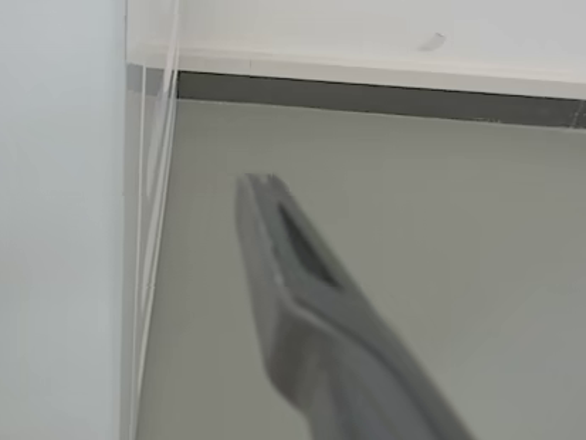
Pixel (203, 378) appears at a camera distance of twenty-five inches.
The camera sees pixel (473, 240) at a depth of thirty-two inches.
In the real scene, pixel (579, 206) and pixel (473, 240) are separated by six inches, point to point.
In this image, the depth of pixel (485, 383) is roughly twenty-seven inches.
